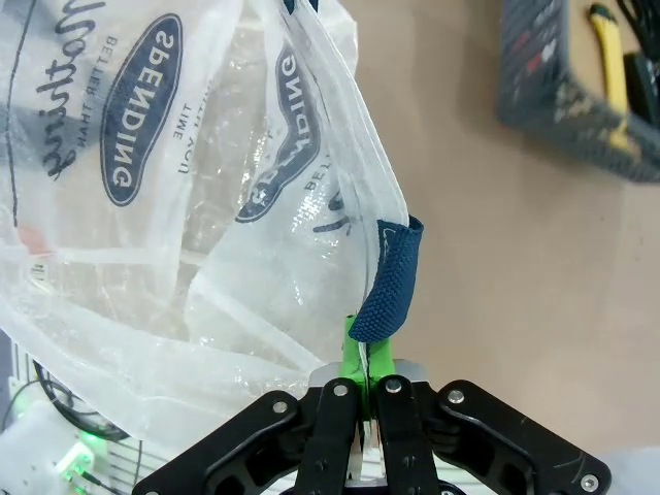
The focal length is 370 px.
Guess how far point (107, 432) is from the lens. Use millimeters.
About 503 mm
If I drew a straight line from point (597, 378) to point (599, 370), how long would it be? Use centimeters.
About 1.1 cm
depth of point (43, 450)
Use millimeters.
About 419 mm
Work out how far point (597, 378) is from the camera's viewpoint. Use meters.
About 0.370 m
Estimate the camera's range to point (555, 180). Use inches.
About 13.8 in
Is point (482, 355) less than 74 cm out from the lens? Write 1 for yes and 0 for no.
1
